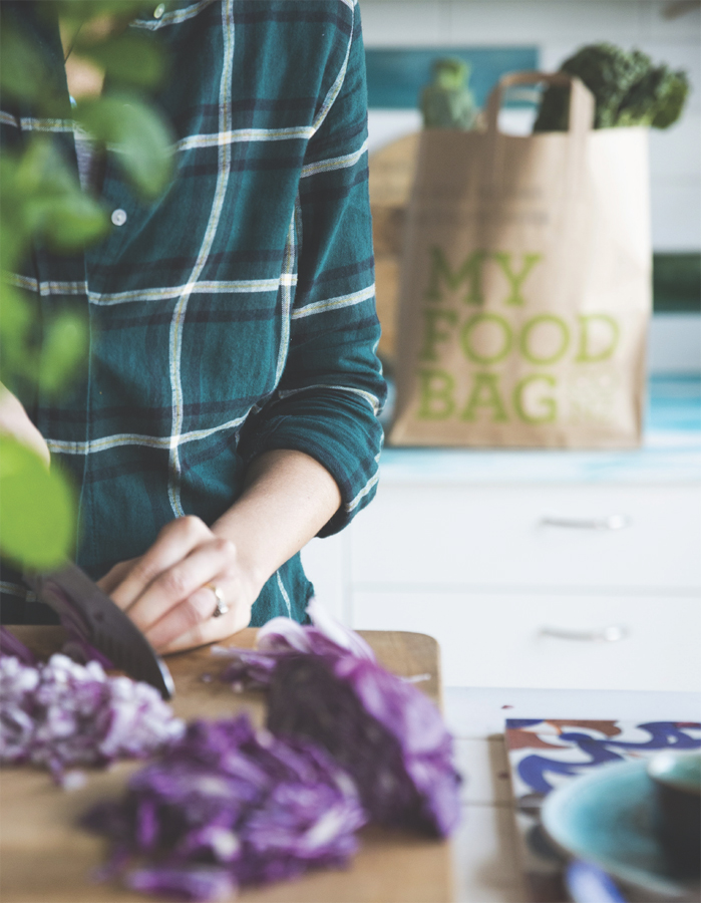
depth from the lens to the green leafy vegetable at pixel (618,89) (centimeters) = 178.3
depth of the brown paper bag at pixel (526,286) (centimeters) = 172.9
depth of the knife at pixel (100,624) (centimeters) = 95.0
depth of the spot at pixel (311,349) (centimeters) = 118.9
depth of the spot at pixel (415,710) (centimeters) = 82.1
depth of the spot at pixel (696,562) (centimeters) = 174.5
